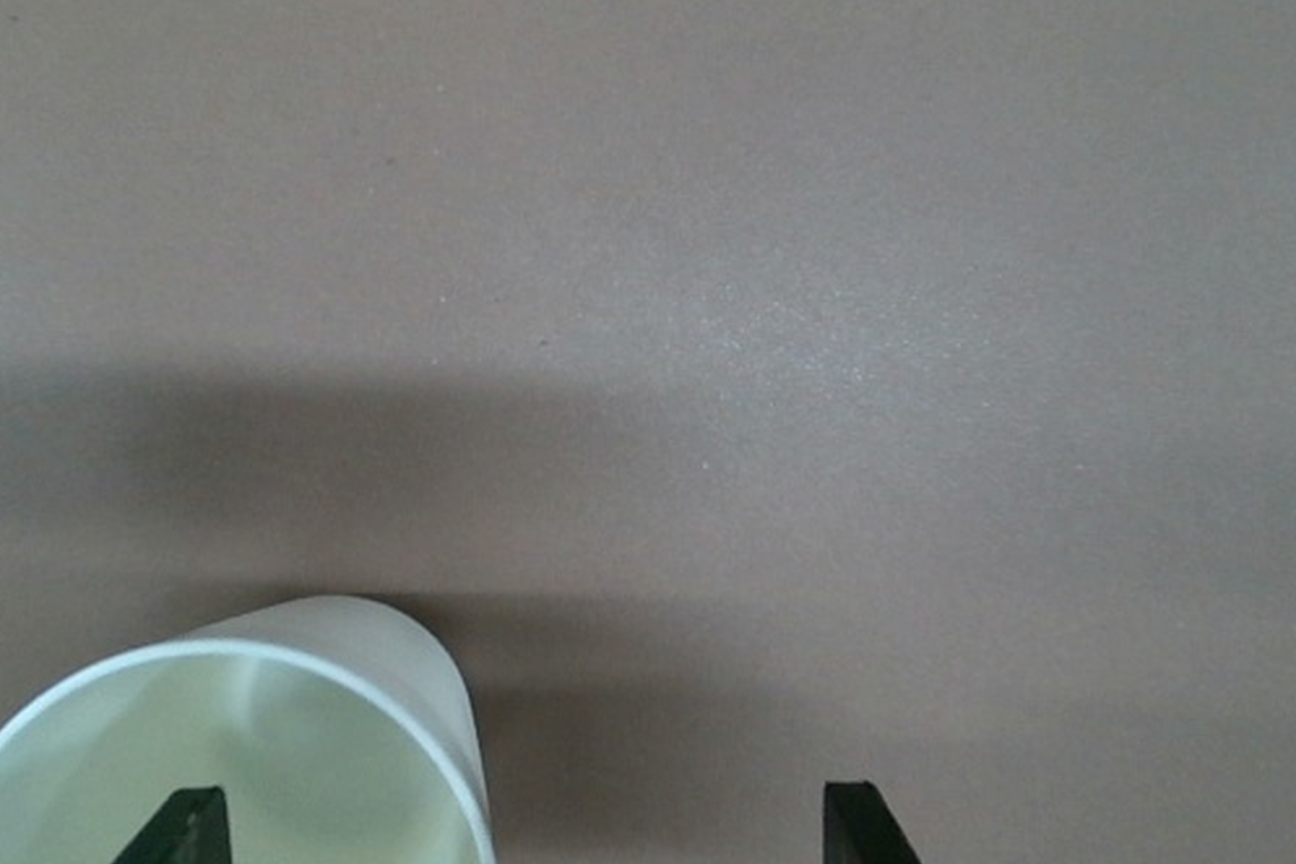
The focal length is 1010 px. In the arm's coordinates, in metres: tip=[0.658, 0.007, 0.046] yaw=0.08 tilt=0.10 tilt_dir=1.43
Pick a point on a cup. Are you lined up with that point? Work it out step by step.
Cup: at (321, 706)
Where the gripper would land: (533, 711)
Offset right in the picture ≈ -0.044 m
Offset up in the picture ≈ 0.003 m
Picture right, in the arm's axes = (cos(yaw), sin(yaw)) = (cos(0.08), sin(0.08)) = (0.997, 0.080)
Picture up, in the arm's axes = (-sin(yaw), cos(yaw)) = (-0.080, 0.997)
Move = offset right × picture right + offset up × picture up = -0.044 × (0.997, 0.080) + 0.003 × (-0.080, 0.997) = (-0.044, -0.001) m
Goal = tip + move = (0.658, 0.007) + (-0.044, -0.001) = (0.614, 0.006) m
Distance to move = √((-0.044)² + (-0.001)²) = 0.044 m
Lined up (within 0.02 m)? 0.044 ≥ 0.02, so no
